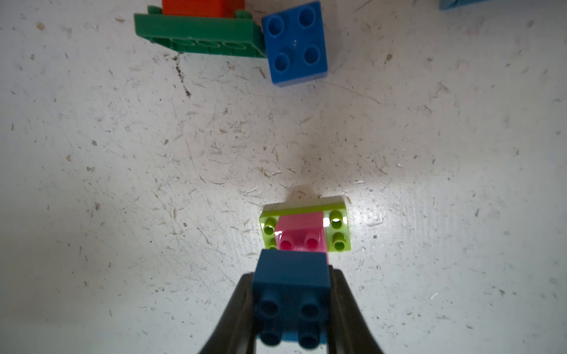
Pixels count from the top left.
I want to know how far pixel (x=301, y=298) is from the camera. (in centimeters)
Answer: approximately 7 centimeters
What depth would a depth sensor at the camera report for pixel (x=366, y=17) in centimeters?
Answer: approximately 12 centimeters
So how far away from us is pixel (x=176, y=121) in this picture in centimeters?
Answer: approximately 15 centimeters
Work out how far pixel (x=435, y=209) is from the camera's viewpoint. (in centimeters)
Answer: approximately 14 centimeters
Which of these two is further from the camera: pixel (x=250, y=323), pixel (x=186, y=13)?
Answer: pixel (x=186, y=13)
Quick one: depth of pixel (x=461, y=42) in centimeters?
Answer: approximately 12 centimeters
